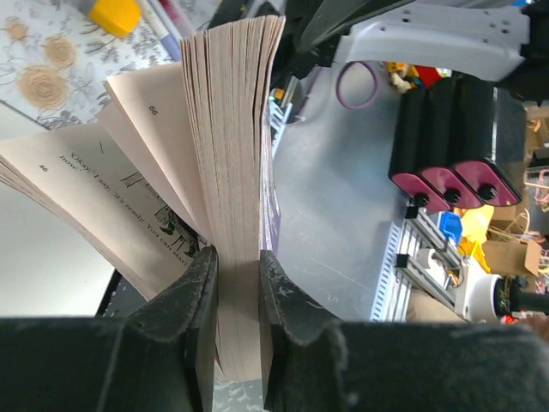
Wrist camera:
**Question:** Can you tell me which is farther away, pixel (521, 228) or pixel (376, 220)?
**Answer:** Pixel (521, 228)

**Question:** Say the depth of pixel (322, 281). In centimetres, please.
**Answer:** ~59.5 centimetres

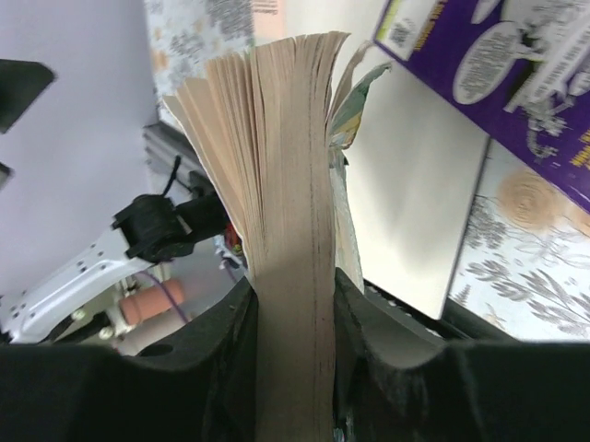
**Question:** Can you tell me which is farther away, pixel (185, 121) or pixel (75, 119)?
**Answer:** Pixel (75, 119)

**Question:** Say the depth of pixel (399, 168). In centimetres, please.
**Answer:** ~32.6 centimetres

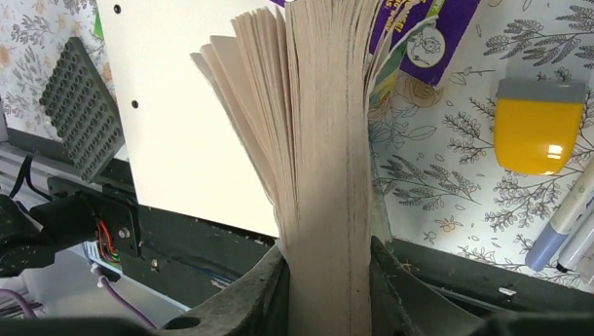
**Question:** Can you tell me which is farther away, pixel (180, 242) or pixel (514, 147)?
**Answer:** Pixel (180, 242)

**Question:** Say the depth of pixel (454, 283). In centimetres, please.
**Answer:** ~31.0 centimetres

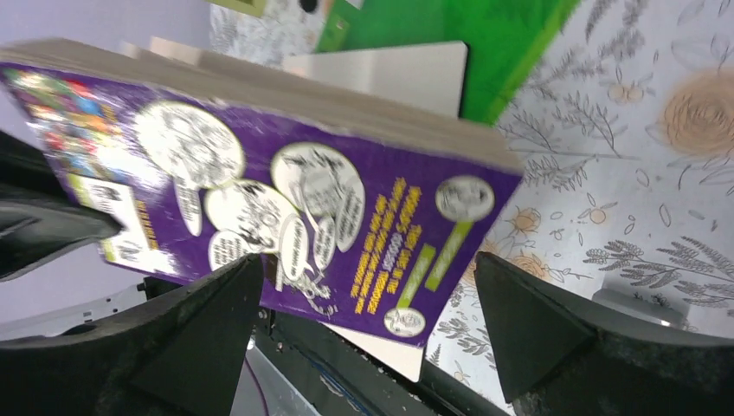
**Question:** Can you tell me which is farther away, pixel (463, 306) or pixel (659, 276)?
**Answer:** Pixel (463, 306)

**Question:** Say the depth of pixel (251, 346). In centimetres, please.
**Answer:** ~61.2 centimetres

